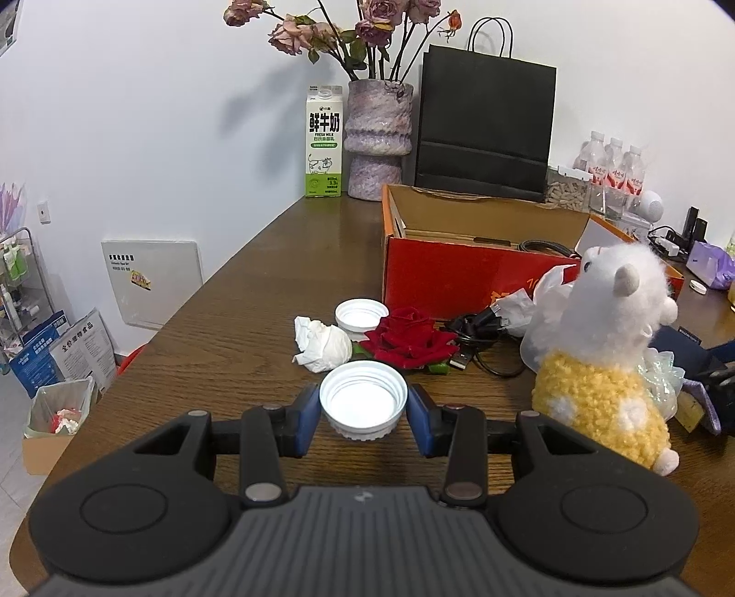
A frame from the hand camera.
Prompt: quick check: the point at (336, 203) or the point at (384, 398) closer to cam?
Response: The closer one is the point at (384, 398).

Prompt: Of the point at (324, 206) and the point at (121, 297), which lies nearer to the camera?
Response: It's the point at (324, 206).

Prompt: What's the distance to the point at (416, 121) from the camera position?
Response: Close to 627 mm.

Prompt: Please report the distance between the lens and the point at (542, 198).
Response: Estimated at 596 mm.

